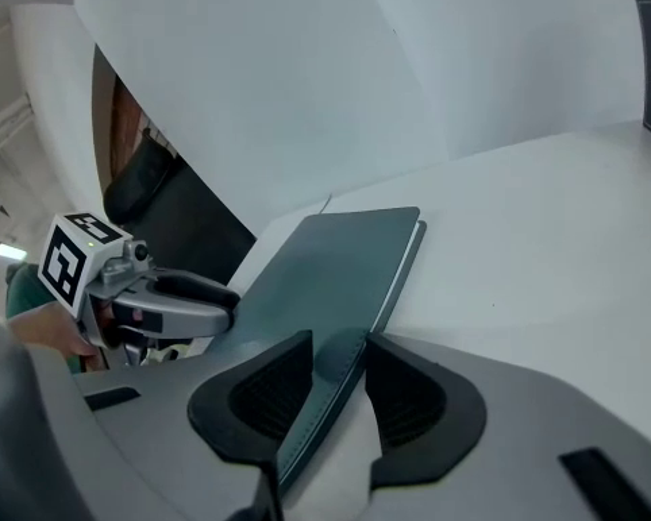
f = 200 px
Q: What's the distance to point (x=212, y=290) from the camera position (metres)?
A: approximately 0.209 metres
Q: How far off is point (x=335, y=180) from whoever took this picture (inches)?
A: approximately 10.0 inches
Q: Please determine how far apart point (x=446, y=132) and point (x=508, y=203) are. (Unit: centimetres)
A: approximately 9.5 centimetres
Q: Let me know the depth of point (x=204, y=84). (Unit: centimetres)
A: approximately 19.0 centimetres
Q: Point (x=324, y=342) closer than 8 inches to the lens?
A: yes
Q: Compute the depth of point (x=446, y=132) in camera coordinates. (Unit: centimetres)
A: approximately 15.4 centimetres
